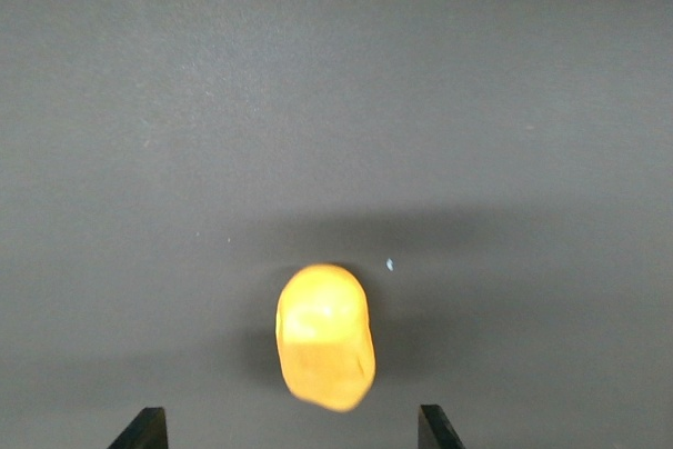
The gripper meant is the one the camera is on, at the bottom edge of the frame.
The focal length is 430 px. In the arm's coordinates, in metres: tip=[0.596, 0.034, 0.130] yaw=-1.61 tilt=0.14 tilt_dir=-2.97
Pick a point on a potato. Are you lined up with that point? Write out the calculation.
Potato: at (327, 337)
Going straight down, the gripper lands at: (298, 344)
Error right in the picture ≈ 0.017 m
Error up in the picture ≈ 0.005 m
Picture right, in the arm's axes = (cos(yaw), sin(yaw)) = (cos(-1.61), sin(-1.61)) = (-0.039, -0.999)
Picture up, in the arm's axes = (-sin(yaw), cos(yaw)) = (0.999, -0.039)
Move = error right × picture right + error up × picture up = 0.017 × (-0.039, -0.999) + 0.005 × (0.999, -0.039) = (0.004, -0.017) m
Goal = tip + move = (0.596, 0.034) + (0.004, -0.017) = (0.600, 0.017) m
Distance to move = √(0.004² + (-0.017)²) = 0.017 m
Lined up (within 0.02 m)? 0.017 < 0.02, so yes
